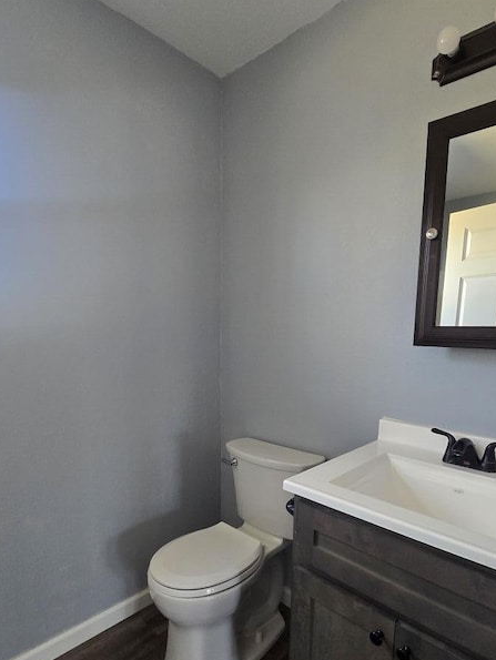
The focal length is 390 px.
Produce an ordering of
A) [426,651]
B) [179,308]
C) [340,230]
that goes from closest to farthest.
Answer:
[426,651] → [340,230] → [179,308]

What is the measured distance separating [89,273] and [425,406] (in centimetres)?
136

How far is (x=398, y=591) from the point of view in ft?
2.58

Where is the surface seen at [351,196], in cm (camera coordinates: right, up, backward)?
(39, 49, -155)

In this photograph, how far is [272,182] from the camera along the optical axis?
6.02 ft

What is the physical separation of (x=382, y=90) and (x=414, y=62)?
117 mm

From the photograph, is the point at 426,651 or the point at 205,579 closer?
the point at 426,651

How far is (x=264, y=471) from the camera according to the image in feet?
5.10

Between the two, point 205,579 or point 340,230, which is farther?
point 340,230

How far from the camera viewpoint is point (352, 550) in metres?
0.88

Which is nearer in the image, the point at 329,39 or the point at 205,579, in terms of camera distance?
the point at 205,579

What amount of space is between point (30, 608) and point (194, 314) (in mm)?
1395

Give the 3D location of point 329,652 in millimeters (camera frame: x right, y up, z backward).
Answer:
(216, -863, -909)

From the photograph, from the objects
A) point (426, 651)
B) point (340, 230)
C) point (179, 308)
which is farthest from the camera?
point (179, 308)

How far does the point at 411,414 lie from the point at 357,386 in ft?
0.75

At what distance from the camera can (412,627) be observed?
2.48ft

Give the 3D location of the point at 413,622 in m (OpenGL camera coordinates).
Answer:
(0.37, -0.65, -0.76)

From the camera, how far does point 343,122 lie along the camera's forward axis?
159 cm

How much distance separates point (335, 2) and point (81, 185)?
1156mm

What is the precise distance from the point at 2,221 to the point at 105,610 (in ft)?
5.30

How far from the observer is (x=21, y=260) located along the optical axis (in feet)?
4.66

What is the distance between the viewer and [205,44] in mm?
1866

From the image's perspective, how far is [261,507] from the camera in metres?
1.55
